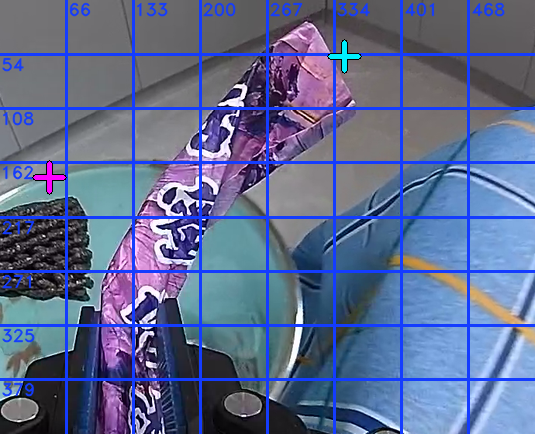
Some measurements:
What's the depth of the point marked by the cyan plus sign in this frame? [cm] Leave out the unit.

161.7

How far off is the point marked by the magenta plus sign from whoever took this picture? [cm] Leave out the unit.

28.6

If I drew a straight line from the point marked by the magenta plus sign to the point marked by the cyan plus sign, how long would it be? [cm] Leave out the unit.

149.5

